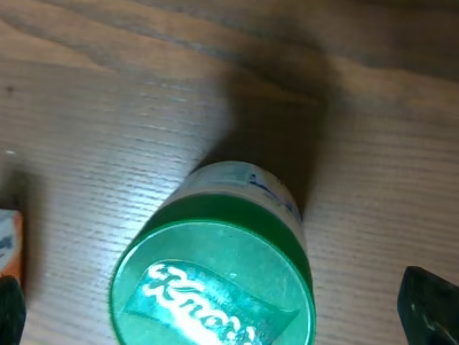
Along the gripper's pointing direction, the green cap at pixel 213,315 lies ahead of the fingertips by 0.5 in.
